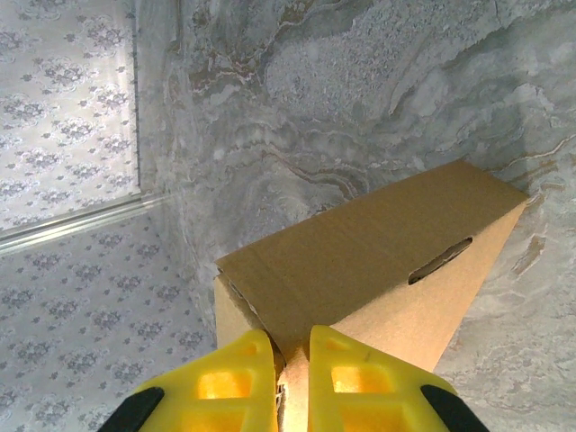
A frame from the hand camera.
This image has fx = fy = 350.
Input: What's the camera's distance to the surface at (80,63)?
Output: 52.4 cm.
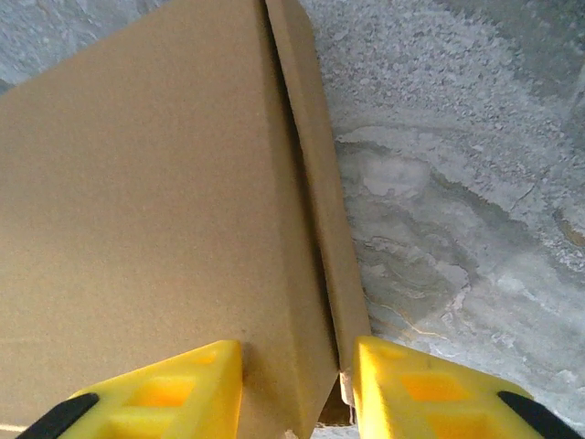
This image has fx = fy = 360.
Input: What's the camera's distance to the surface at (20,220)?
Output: 14.2 cm.
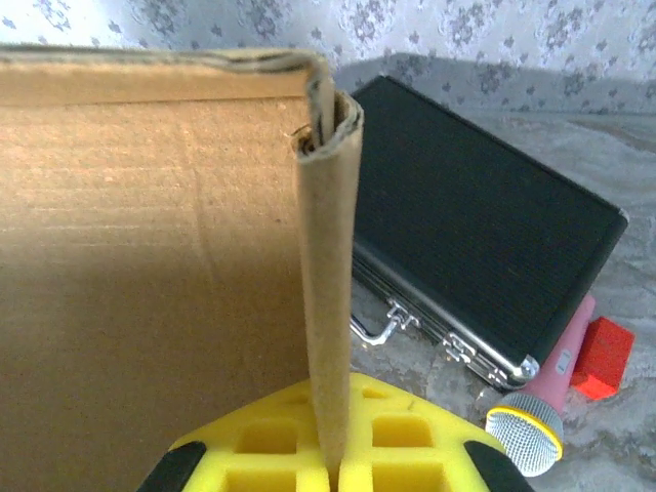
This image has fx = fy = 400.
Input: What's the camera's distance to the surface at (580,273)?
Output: 32.4 cm.
